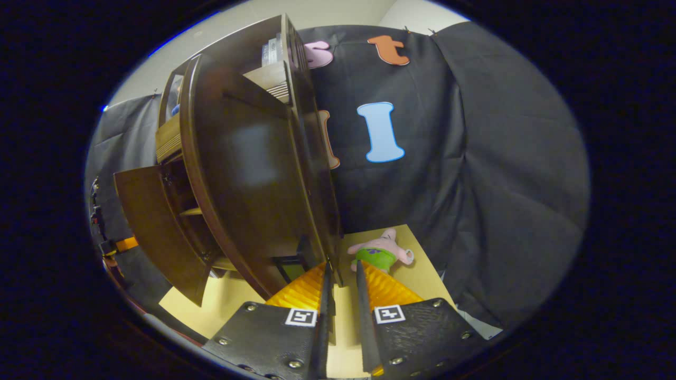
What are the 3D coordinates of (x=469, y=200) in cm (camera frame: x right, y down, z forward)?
(69.4, 3.6, 70.0)

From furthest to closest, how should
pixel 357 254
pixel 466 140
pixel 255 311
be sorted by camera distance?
pixel 466 140 > pixel 357 254 > pixel 255 311

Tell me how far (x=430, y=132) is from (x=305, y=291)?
800 millimetres

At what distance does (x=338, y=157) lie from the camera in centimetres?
67.3

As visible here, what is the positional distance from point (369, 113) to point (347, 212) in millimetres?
495

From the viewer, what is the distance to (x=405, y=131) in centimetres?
63.8

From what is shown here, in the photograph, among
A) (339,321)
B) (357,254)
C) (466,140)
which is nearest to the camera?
(339,321)

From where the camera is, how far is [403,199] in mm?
727

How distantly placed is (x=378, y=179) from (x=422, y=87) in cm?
56.2

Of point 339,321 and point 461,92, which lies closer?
point 339,321

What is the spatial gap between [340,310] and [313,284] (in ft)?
1.30

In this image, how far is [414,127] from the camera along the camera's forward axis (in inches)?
24.88

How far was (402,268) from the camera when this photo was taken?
1.587 feet

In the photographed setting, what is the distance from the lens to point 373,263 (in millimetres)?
457

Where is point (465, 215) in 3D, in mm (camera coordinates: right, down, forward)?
(703, 130, 741)

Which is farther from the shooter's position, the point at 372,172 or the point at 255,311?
the point at 372,172

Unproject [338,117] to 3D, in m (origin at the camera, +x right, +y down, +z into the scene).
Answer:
(-0.002, -0.360, 0.634)

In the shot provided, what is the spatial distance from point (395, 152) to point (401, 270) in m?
0.52

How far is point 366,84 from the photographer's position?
1.936 ft

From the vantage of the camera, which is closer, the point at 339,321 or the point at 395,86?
the point at 339,321

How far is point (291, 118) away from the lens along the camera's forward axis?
0.978ft

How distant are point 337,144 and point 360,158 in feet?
0.38

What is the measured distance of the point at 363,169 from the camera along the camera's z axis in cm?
68.5
